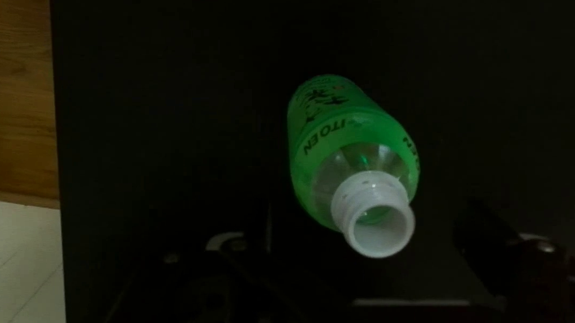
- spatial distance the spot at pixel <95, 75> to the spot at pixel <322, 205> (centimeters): 24.7
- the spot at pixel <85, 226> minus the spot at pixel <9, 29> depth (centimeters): -36.7
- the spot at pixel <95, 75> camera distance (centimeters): 33.0
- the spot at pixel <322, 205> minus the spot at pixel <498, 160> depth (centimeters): -17.6
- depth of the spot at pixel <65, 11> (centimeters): 31.3
